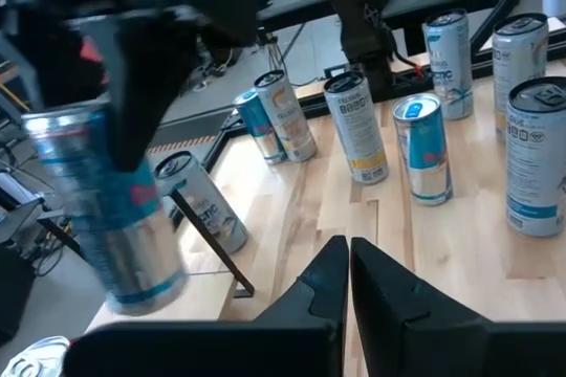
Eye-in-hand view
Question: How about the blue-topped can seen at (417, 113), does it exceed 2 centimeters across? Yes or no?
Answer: Yes

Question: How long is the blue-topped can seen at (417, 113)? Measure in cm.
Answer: 14.1 centimeters

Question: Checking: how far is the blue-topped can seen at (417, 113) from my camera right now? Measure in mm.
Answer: 364 millimeters

